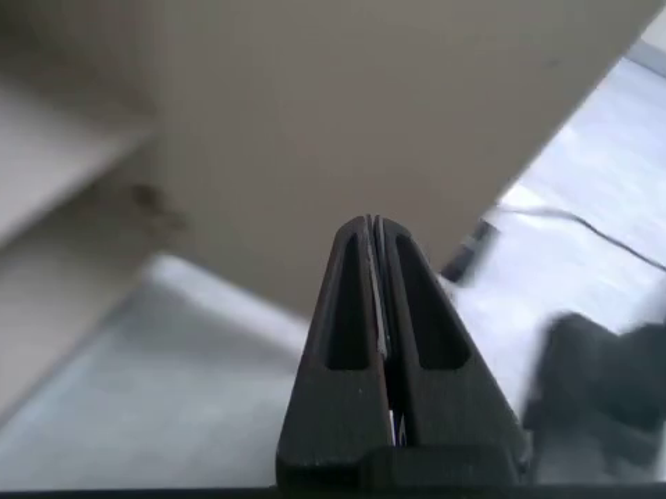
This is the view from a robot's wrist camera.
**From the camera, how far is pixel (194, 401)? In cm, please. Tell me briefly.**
Measured from the camera, pixel (194, 401) is 75.2 cm away.

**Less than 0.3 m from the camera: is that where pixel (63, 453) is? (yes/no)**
No.

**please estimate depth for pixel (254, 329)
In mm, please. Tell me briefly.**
Pixel (254, 329) sits 848 mm from the camera.

